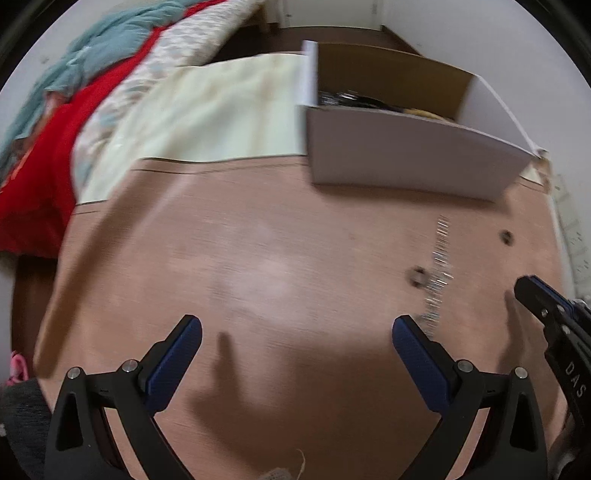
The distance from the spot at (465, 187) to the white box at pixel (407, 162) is 65mm.
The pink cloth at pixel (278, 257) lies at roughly 153mm from the camera.
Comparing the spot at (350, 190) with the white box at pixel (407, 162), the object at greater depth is the spot at (350, 190).
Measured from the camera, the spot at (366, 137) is 123mm away.
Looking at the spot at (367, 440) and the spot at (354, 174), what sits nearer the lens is the spot at (367, 440).
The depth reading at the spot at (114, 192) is 159mm.
